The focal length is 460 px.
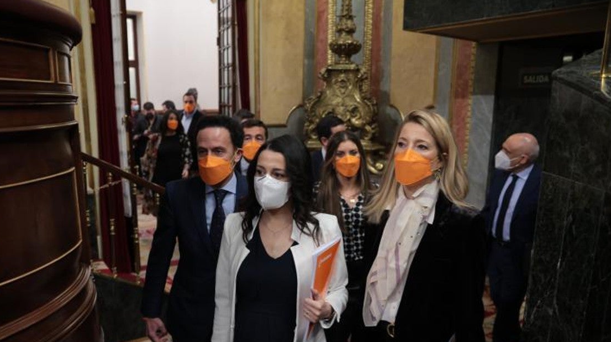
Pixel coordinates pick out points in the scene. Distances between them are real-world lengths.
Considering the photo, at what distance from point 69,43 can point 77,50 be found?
10.5 ft

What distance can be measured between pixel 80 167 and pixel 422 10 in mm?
2901

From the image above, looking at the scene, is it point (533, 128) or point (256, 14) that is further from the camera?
point (256, 14)

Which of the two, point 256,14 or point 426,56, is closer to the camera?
point 426,56

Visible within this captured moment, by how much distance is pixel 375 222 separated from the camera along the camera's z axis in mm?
1987

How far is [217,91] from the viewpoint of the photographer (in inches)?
476

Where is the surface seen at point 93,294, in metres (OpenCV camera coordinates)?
(-0.99, 0.58, 2.14)

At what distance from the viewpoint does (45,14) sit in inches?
62.8

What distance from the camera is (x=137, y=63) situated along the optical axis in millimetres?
10959

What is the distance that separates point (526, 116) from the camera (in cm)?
439

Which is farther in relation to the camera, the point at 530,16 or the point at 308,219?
the point at 530,16

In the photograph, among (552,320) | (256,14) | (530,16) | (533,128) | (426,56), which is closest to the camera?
(552,320)

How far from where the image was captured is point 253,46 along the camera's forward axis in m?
6.43

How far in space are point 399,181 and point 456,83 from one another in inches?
130

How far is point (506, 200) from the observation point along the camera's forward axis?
303 centimetres

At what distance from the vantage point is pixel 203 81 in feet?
38.4

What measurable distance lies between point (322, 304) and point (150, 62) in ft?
35.1

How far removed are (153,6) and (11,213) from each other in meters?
10.6

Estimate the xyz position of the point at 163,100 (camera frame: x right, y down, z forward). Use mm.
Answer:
(-3473, -1726, 11280)

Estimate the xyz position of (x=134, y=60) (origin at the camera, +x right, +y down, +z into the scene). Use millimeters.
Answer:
(-4063, -2632, 10935)

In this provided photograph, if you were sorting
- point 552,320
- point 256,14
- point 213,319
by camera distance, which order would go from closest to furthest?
1. point 552,320
2. point 213,319
3. point 256,14

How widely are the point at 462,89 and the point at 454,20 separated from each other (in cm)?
131

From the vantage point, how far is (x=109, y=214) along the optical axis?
484 centimetres
